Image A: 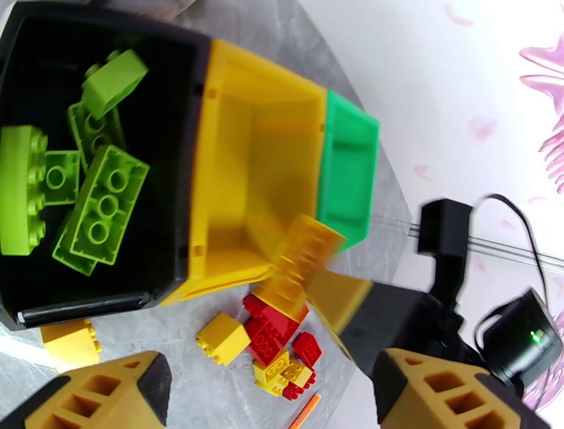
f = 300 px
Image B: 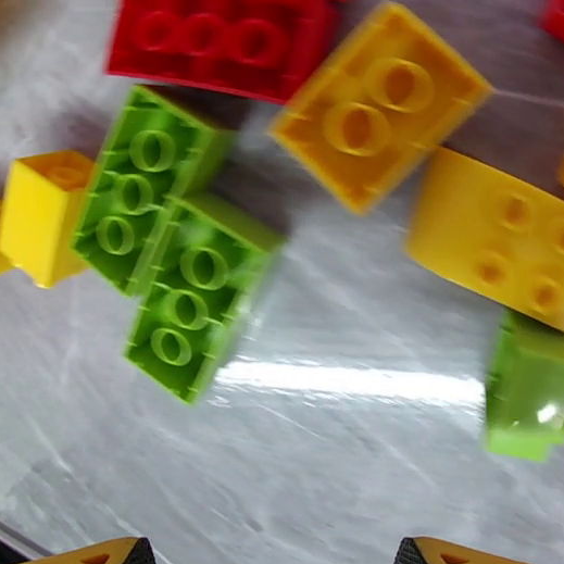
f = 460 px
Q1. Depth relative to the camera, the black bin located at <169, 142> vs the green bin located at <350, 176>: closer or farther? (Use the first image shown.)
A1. closer

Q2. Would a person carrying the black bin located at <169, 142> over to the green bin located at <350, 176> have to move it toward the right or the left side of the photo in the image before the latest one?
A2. right

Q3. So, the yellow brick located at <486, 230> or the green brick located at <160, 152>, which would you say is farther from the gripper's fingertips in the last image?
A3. the green brick

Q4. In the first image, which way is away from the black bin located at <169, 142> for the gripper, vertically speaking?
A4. down

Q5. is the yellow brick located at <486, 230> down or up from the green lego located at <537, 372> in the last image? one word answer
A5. up

